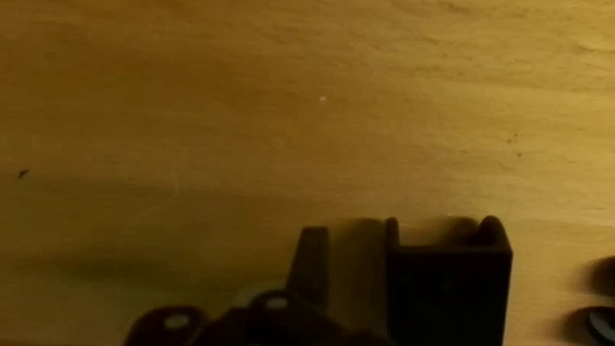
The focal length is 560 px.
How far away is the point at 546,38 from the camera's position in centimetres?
19.4

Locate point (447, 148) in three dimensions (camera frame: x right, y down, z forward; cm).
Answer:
(5.6, -1.0, 21.9)

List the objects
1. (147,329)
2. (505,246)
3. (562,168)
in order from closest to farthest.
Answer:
(147,329) < (505,246) < (562,168)

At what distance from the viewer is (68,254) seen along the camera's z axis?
10.44 inches

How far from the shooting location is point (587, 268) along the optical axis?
0.788 feet

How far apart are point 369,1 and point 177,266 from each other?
147 mm

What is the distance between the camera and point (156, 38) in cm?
21.2

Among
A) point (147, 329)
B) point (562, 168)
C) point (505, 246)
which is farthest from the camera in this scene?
point (562, 168)

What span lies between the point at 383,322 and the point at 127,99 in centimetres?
15.1

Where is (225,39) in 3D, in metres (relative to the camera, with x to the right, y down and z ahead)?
(-0.029, -0.049, 0.209)

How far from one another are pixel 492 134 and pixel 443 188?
0.031 metres

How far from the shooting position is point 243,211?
24.4cm

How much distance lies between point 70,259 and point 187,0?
5.30 inches

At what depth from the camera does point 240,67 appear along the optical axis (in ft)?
0.699

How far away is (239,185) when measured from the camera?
23.8 centimetres

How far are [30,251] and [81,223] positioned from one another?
3.0 centimetres

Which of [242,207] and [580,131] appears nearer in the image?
[580,131]

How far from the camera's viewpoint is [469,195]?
229mm

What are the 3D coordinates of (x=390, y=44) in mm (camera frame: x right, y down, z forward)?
(30, -47, 202)

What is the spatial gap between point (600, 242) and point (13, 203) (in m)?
0.253

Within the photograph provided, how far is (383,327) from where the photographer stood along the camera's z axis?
0.268 meters

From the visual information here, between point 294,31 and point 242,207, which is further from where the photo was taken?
point 242,207
